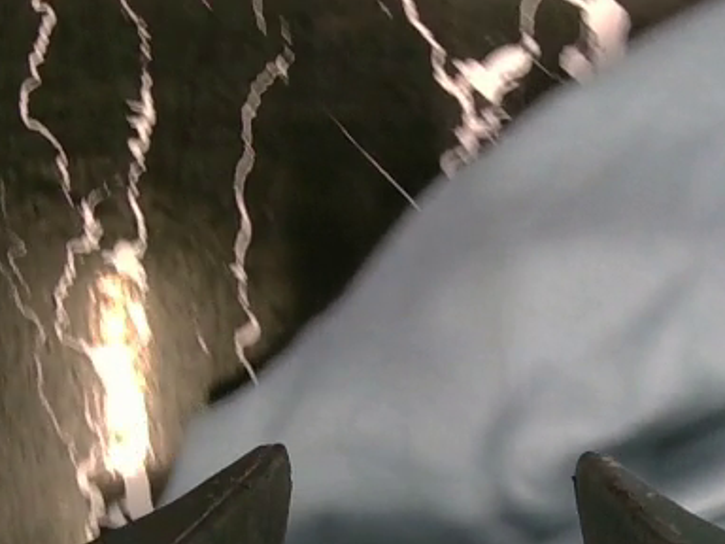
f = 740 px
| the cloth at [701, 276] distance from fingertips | 9.5cm |
